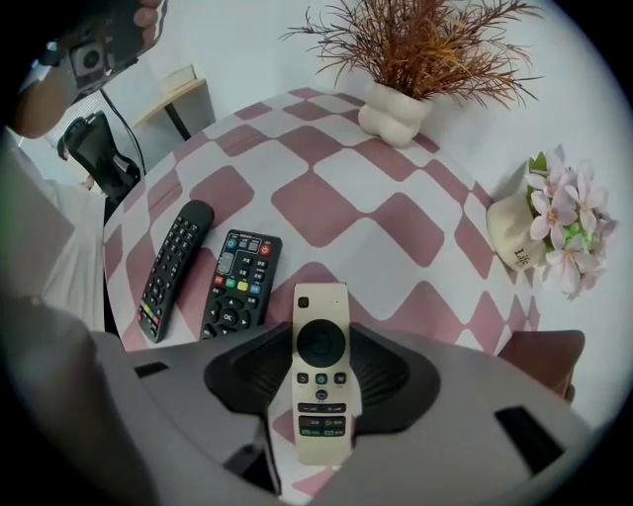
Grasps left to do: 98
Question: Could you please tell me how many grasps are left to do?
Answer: 98 grasps are left.

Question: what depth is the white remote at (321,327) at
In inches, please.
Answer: Looks like 4.0 in.

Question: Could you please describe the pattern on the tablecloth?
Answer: It has a wavy checkered pattern with rounded shapes in dusty pink and white.

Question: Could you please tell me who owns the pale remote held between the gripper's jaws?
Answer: I'm sorry, but I can't tell who owns it from the photo.

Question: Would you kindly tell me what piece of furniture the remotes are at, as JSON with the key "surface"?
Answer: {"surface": "table"}

